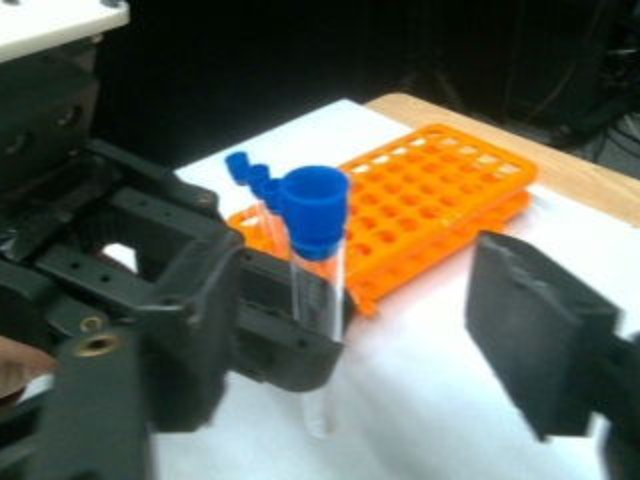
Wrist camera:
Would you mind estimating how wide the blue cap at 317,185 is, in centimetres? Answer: 1.5 cm
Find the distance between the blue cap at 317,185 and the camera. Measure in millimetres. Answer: 105 mm
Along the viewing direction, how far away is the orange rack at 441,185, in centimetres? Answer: 35.5 cm
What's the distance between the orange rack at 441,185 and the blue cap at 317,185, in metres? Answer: 0.273 m
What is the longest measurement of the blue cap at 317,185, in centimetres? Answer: 2.2 cm
